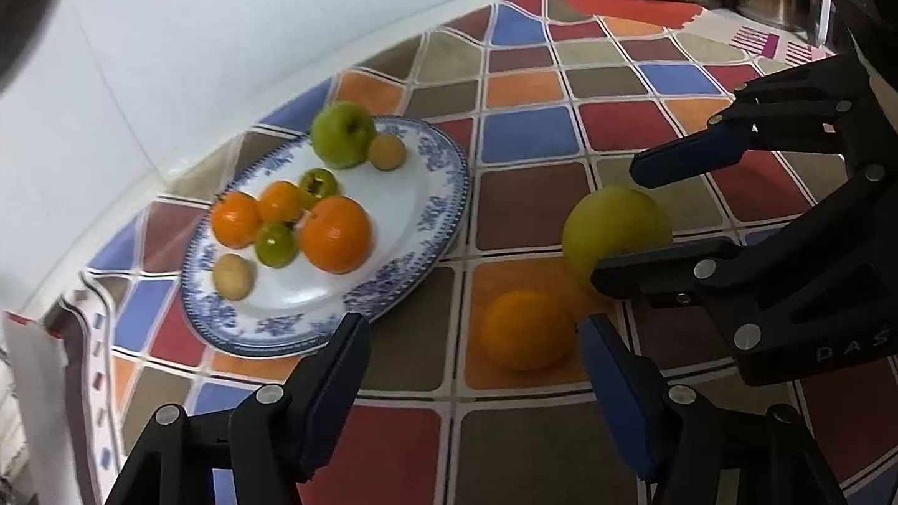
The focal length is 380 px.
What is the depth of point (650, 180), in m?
0.17
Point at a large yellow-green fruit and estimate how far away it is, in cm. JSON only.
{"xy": [617, 234], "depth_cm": 14.0}
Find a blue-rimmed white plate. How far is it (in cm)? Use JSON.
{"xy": [443, 197], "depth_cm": 22.2}
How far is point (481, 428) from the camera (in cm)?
13.6
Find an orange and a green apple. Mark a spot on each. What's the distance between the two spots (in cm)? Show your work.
Orange: at (527, 330), depth ≈ 13.7 cm
Green apple: at (343, 134), depth ≈ 25.6 cm
Offset across the image ≈ 15.2 cm
Depth offset = 25.6 − 13.7 = 11.9 cm
Straight-line distance = √(offset across the image² + depth offset²) = √(15.2² + 11.9²) = 19.3 cm
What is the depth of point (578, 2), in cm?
49.8
